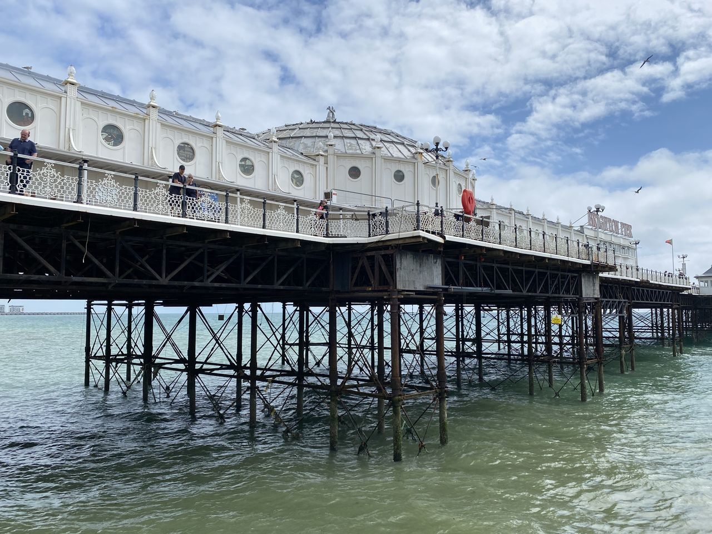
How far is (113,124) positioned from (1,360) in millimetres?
48467

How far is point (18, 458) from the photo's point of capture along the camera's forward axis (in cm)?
1953

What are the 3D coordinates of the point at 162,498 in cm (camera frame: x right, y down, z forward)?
(-571, 681, 1526)

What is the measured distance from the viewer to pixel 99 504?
49.0 ft

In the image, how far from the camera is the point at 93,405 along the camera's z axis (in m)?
29.8

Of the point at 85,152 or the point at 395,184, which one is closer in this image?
the point at 85,152

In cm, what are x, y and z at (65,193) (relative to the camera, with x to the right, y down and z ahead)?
(-761, -192, 1359)

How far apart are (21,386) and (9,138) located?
1032 inches

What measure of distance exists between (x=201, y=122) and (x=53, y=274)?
15.3 meters

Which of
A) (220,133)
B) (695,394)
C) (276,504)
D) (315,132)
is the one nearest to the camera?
(276,504)

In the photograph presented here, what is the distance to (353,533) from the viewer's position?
12.8 metres

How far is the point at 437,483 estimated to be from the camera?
52.5 feet

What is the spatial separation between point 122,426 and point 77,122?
13.9m

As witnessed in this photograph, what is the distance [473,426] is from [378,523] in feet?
35.4

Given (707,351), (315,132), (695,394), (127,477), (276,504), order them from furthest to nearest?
(707,351), (315,132), (695,394), (127,477), (276,504)

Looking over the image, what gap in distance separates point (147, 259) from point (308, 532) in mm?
11338

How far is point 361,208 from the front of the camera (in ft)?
96.3

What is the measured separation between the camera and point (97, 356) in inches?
1319

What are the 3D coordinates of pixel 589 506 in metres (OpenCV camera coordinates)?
(6.47, 6.64, 14.36)

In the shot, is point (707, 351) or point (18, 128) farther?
point (707, 351)

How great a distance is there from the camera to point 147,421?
25359 mm

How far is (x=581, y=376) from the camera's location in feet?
95.3

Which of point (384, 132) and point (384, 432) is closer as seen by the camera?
point (384, 432)
